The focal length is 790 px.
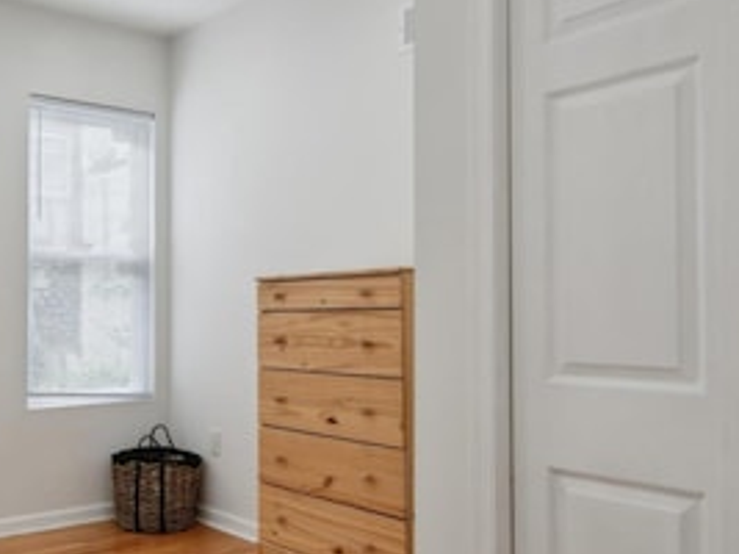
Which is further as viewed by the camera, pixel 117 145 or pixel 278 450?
pixel 117 145

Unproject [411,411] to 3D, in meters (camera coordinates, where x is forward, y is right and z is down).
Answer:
(2.64, 0.11, 0.44)

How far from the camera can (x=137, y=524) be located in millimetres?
3707

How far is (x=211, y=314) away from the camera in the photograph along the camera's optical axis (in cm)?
403

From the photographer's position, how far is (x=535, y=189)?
178 centimetres

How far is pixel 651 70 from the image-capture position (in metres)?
1.65

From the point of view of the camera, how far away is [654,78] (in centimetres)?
165

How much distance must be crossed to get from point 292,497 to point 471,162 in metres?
1.66

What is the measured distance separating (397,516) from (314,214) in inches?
58.0

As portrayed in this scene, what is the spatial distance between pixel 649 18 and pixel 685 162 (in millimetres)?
281

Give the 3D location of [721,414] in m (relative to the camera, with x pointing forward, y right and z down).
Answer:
(1.54, 0.58, 0.24)

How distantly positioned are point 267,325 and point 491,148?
61.9 inches

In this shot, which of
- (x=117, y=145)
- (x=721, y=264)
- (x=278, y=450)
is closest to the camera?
(x=721, y=264)

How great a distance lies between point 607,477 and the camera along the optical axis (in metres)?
1.66

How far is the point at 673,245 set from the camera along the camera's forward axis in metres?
1.61

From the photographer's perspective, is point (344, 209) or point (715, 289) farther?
point (344, 209)

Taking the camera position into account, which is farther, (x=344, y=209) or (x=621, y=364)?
(x=344, y=209)

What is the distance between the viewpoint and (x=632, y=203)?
166 centimetres

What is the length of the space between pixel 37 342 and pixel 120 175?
40.2 inches

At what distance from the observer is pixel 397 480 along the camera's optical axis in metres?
2.61

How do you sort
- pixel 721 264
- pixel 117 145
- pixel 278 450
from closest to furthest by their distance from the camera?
pixel 721 264
pixel 278 450
pixel 117 145

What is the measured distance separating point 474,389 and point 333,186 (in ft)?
6.16

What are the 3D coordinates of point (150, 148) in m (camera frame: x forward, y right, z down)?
(4.27, -1.22, -0.71)
